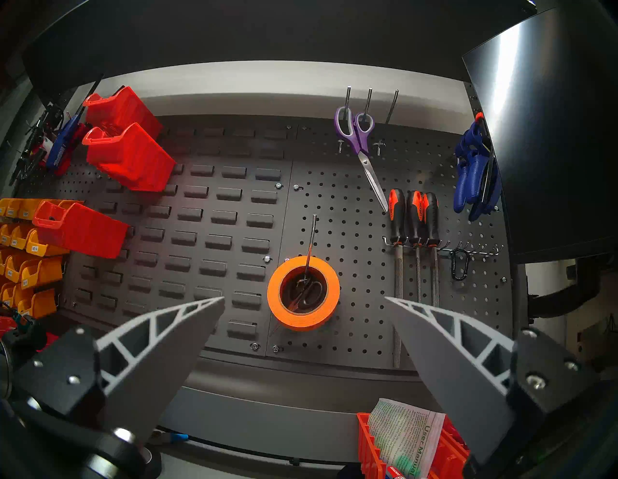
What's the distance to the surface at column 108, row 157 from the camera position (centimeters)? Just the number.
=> 34.5
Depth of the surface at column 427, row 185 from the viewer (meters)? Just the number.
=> 0.465
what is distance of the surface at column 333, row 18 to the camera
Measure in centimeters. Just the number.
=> 43.0
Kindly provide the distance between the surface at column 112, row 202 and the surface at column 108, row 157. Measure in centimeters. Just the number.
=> 18.3
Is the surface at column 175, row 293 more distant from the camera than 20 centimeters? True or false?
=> true
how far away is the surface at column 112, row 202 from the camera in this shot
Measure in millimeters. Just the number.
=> 482
